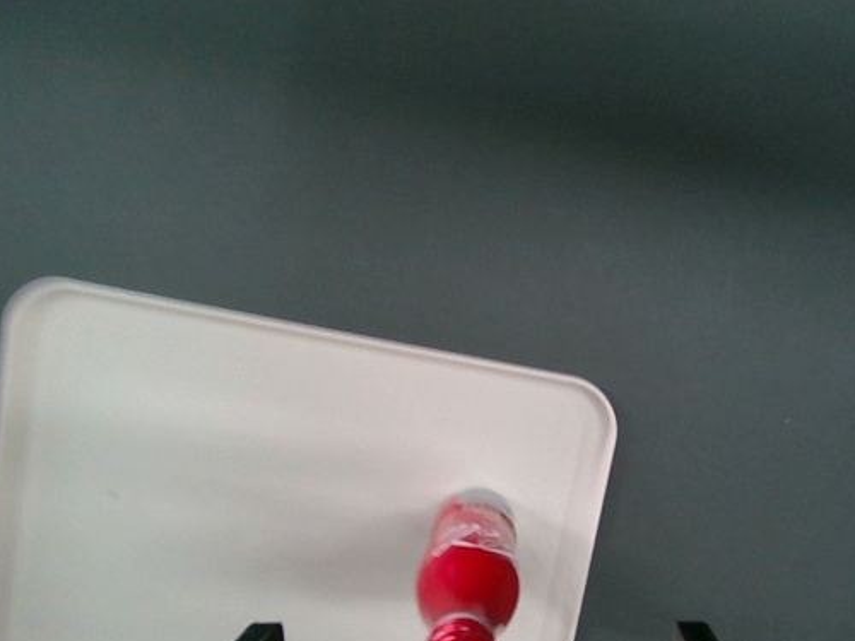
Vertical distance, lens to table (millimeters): 404
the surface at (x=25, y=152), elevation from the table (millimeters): 0
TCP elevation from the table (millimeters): 257
